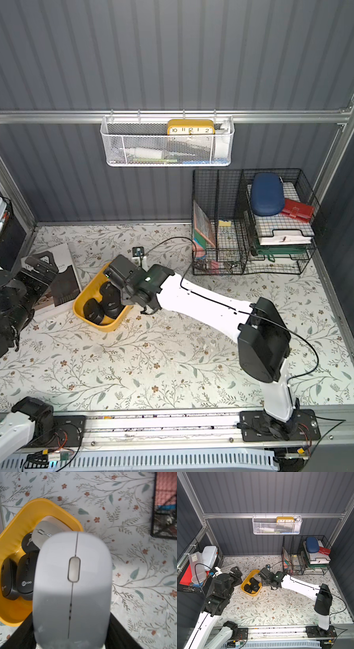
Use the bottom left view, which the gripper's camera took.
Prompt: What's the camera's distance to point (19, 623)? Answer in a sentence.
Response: The z-distance from the camera to point (19, 623) is 17.4cm.

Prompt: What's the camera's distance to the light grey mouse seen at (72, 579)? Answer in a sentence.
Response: The z-distance from the camera to the light grey mouse seen at (72, 579) is 6.4cm.

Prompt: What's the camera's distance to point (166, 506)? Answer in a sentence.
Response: The z-distance from the camera to point (166, 506) is 28.5cm.

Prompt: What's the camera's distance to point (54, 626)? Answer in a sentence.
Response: The z-distance from the camera to point (54, 626) is 6.2cm.

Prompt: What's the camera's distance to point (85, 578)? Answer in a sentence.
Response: The z-distance from the camera to point (85, 578) is 6.6cm.

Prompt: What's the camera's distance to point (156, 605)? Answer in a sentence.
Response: The z-distance from the camera to point (156, 605) is 26.0cm.

